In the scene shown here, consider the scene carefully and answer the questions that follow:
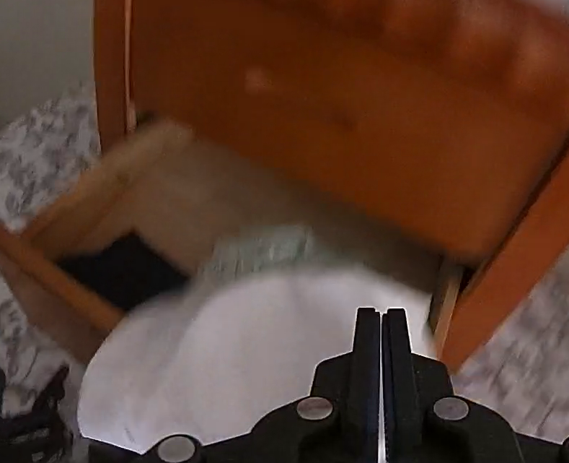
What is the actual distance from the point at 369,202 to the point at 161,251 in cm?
21.4

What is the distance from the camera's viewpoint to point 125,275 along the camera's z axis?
0.392 meters

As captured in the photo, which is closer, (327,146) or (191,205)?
(327,146)

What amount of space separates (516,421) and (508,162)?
0.431 metres

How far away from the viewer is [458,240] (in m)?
0.348

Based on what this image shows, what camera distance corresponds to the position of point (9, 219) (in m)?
0.607

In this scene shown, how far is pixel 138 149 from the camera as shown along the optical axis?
451mm

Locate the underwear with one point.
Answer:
(252, 344)

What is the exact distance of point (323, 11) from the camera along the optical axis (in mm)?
278

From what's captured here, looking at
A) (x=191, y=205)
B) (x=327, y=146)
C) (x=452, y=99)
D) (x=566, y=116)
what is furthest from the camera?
(x=191, y=205)

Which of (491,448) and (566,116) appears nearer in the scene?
(491,448)

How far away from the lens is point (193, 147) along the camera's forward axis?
546mm

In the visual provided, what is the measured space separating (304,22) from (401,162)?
12.9cm

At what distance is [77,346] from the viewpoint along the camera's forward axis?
13.48 inches

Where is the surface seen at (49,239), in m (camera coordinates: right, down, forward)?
(-0.221, 0.011, 0.372)

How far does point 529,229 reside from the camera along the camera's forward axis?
0.299 meters

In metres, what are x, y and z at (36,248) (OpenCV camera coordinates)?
(-0.228, 0.019, 0.358)

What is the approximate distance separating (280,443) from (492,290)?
333 millimetres
